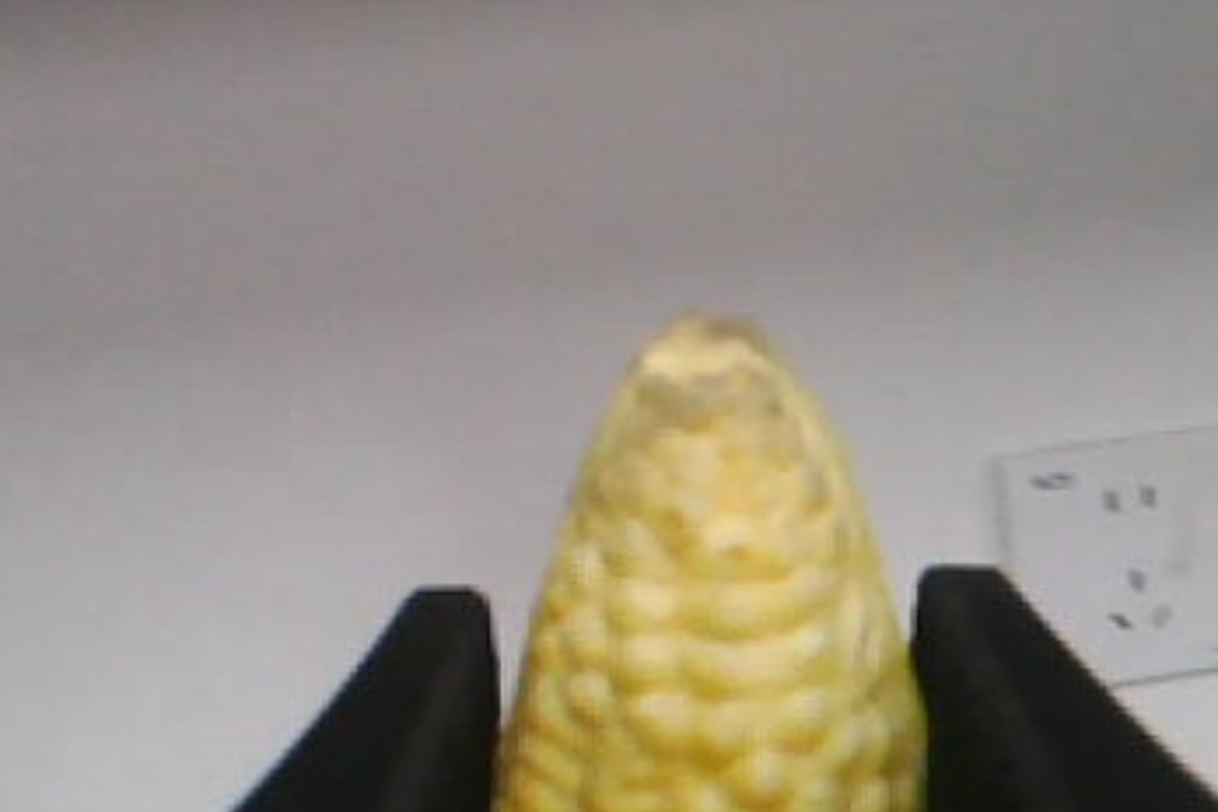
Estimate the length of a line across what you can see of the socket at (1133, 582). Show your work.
Actual size ≈ 9.0 cm
Edge pixels: (1114, 437), (1147, 683)
Size in the image = √((1147 − 1114)² + (683 − 437)²) = 248 px
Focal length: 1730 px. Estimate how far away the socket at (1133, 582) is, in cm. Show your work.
Distance = focal length × actual size ÷ size in the image = 1730 × 9.0 ÷ 248 = 62.8 cm
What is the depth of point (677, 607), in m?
0.099
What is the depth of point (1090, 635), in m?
0.618
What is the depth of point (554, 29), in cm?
60.3
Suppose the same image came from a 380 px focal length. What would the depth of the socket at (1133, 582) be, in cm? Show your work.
Distance = focal length × actual size ÷ size in the image = 380 × 9.0 ÷ 248 = 13.8 cm
